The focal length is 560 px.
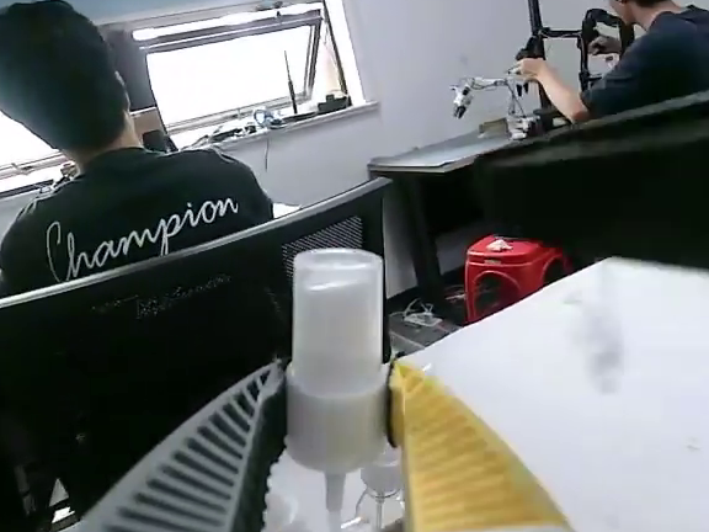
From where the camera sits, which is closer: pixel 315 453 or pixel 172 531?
pixel 172 531

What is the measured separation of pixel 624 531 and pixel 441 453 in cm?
29.8

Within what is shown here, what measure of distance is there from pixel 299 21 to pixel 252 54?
0.235 metres

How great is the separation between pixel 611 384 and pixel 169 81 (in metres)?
2.041

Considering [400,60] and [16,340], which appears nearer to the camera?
[16,340]

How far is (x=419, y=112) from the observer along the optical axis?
251.4 centimetres

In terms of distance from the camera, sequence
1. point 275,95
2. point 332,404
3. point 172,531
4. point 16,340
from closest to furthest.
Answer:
point 172,531, point 332,404, point 16,340, point 275,95

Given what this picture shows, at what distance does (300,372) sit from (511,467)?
4.4 centimetres

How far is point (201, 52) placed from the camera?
2111 millimetres

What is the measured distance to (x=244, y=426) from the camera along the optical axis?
0.097 meters

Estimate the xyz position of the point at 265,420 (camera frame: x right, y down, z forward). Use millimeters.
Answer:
(-16, 28, 101)

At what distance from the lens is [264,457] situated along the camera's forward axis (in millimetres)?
98

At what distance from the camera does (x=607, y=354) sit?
479 millimetres

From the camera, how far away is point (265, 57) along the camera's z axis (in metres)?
2.220

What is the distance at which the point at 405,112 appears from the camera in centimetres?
248.1

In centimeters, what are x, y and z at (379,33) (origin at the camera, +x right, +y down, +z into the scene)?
(10.7, -98.5, 235.2)

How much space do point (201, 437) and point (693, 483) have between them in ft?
1.190

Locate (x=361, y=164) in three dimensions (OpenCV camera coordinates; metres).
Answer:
(0.030, -0.445, 2.427)

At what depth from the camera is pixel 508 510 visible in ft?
0.268

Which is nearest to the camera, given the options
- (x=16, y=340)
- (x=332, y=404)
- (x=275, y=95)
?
(x=332, y=404)

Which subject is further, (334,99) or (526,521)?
(334,99)

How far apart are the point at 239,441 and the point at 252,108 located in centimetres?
229.0

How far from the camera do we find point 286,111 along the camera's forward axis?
7.575ft
